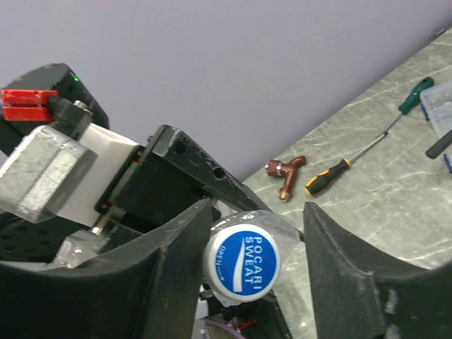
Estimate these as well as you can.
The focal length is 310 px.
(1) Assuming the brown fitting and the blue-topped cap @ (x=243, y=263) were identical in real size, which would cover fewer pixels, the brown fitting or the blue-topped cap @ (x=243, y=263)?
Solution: the brown fitting
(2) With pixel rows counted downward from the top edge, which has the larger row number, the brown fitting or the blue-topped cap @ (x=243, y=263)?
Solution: the blue-topped cap
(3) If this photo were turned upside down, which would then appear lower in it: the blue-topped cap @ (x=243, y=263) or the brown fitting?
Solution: the brown fitting
